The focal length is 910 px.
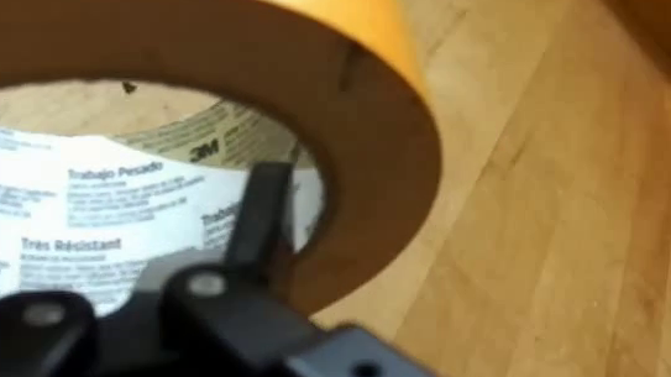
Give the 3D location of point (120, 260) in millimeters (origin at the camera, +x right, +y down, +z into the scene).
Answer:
(-41, 13, 177)

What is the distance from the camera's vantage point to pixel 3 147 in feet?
0.601

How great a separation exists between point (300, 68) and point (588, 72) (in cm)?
42.9

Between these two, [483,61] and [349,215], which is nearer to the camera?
[349,215]

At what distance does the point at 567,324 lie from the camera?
1.159 feet

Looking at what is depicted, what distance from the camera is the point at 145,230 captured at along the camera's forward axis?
180 mm

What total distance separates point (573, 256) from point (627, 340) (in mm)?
40

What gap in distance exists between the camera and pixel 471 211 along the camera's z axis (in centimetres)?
35.0

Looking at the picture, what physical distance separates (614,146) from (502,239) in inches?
6.22

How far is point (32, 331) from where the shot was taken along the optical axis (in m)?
0.107

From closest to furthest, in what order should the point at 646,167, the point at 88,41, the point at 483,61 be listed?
the point at 88,41 < the point at 483,61 < the point at 646,167

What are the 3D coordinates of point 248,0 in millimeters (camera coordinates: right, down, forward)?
(-10, -22, 104)

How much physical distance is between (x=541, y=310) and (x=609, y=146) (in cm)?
16.1

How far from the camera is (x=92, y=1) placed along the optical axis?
10.0 centimetres

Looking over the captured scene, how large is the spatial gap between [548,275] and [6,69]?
0.289 meters

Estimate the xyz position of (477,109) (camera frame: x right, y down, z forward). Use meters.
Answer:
(0.063, -0.035, 0.400)

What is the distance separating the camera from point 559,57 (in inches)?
19.57

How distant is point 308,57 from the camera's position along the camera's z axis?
0.115m

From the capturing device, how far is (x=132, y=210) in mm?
182

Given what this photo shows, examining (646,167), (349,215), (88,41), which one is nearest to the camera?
(88,41)

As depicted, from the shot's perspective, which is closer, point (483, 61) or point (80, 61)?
point (80, 61)

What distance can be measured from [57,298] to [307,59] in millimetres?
42
